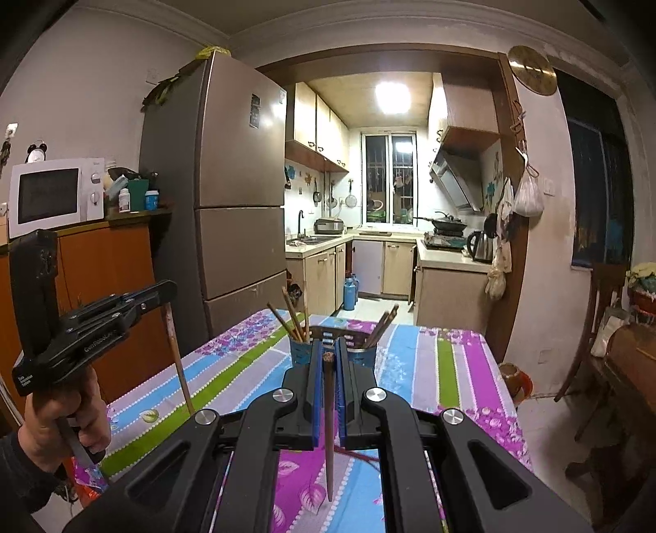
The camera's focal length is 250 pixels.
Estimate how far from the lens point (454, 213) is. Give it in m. About 2.887 meters.
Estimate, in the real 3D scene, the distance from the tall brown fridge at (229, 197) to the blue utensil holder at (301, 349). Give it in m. About 0.758 meters.
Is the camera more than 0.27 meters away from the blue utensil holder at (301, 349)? Yes.
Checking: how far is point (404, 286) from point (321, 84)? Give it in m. About 2.447 meters.
